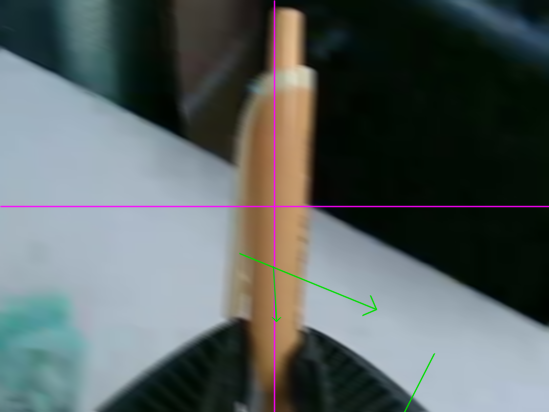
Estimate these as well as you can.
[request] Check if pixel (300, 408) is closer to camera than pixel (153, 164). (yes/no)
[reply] yes
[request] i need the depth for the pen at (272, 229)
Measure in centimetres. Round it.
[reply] 13
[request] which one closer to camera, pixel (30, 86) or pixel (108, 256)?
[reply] pixel (108, 256)
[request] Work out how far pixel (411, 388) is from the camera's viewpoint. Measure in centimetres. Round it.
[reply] 43
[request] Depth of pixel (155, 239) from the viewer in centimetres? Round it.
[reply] 48
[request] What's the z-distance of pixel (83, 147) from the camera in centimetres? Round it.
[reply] 53
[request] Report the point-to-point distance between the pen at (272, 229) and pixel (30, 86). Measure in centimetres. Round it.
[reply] 50
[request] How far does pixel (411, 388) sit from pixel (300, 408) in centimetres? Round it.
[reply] 33
